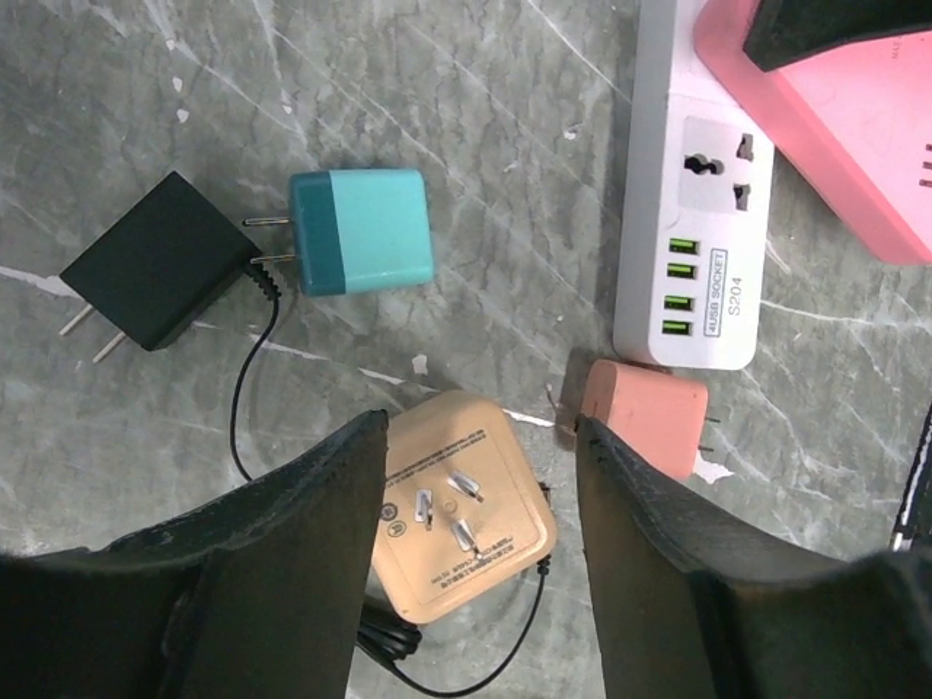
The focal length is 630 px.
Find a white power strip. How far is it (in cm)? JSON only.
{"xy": [701, 152], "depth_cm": 24.0}
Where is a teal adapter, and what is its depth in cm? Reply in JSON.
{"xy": [358, 214], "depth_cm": 21.0}
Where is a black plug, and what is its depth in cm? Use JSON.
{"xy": [174, 254], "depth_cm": 19.9}
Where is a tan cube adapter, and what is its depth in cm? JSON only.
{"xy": [466, 523], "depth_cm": 19.4}
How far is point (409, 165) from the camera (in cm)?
24.1
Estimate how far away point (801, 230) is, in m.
0.290
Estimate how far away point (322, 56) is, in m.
0.230
